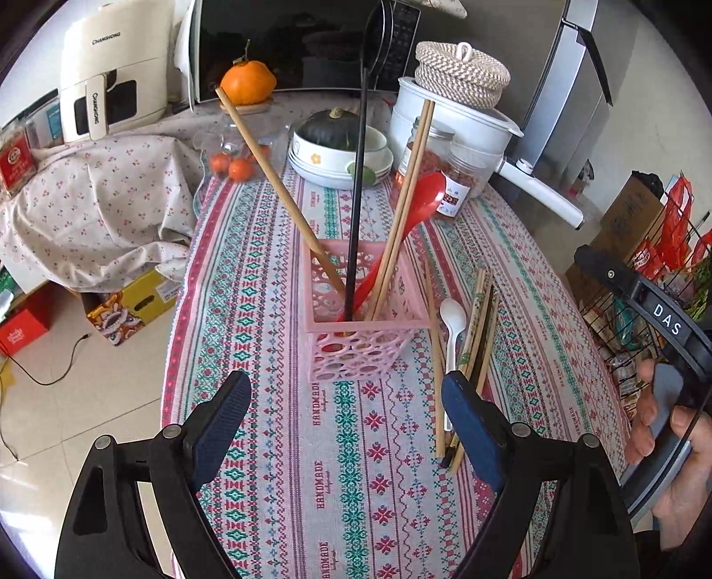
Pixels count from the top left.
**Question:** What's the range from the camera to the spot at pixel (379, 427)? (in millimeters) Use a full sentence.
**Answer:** The range from the camera to the spot at pixel (379, 427) is 215 millimeters.

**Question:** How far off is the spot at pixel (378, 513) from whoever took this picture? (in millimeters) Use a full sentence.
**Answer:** From the lens, the spot at pixel (378, 513) is about 168 millimeters away.

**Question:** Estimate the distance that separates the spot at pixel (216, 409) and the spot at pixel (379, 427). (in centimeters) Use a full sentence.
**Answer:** The straight-line distance between the spot at pixel (216, 409) and the spot at pixel (379, 427) is 17 centimeters.

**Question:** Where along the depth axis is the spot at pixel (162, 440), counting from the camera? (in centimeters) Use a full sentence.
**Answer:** Seen from the camera, the spot at pixel (162, 440) lies at a depth of 6 centimeters.

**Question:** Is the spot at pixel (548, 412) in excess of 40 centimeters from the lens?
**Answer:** No

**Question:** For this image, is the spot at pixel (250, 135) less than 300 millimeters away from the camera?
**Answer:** Yes

